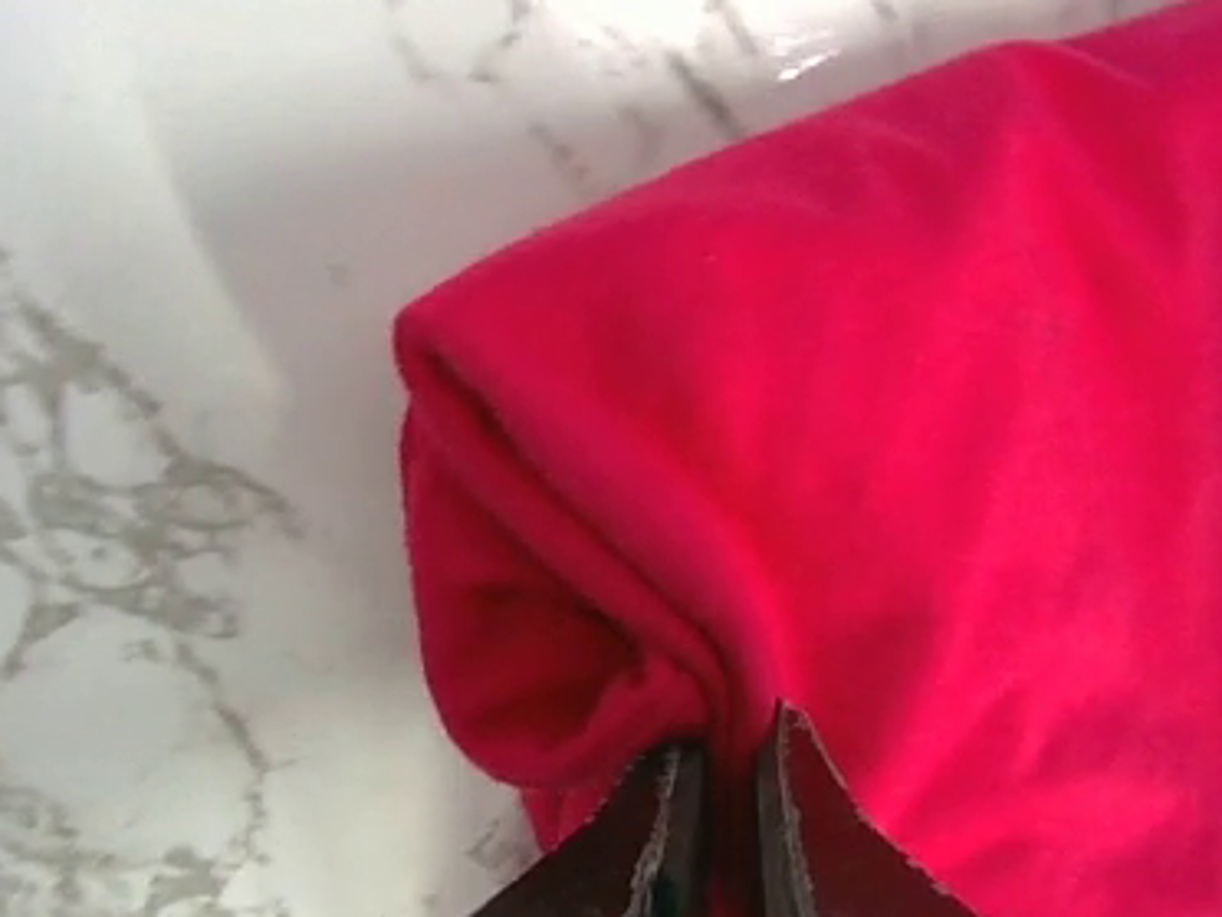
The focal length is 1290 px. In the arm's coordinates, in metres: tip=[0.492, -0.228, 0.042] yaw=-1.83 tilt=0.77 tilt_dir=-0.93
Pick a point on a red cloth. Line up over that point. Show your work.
Red cloth: at (990, 415)
Spot straight below the gripper: (726, 732)
Gap right in the picture ~ 0.040 m
Gap up in the picture ~ 0.032 m
Picture right, in the arm's axes = (cos(yaw), sin(yaw)) = (cos(-1.83), sin(-1.83)) = (-0.256, -0.967)
Picture up, in the arm's axes = (-sin(yaw), cos(yaw)) = (0.967, -0.256)
Move = gap right * picture right + gap up * picture up = 0.040 * (-0.256, -0.967) + 0.032 * (0.967, -0.256) = (0.021, -0.047) m
Target = tip + move = (0.492, -0.228) + (0.021, -0.047) = (0.513, -0.275) m
Distance to move = sqrt(0.021**2 + (-0.047)**2) = 0.051 m
Lined up already (within 0.02 m)? 0.051 >= 0.02, so no
